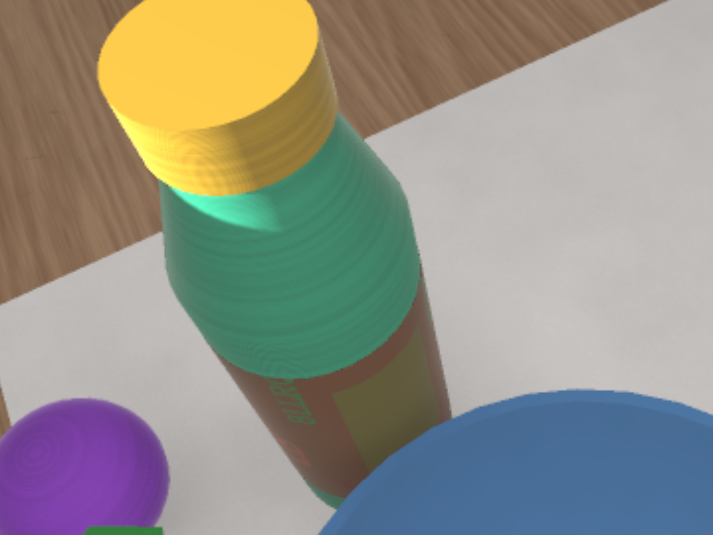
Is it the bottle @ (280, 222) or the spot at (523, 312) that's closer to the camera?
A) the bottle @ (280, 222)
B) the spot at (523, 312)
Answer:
A) the bottle @ (280, 222)
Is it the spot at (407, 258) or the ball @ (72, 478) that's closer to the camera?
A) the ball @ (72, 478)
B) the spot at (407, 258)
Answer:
B) the spot at (407, 258)
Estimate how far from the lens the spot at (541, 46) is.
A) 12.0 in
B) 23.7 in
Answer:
A) 12.0 in
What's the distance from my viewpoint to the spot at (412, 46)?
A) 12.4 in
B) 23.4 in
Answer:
A) 12.4 in
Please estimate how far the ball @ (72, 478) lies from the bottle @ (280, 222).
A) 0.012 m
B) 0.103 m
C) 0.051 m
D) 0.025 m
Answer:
B) 0.103 m
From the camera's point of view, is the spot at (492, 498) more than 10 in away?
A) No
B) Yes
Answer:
A) No
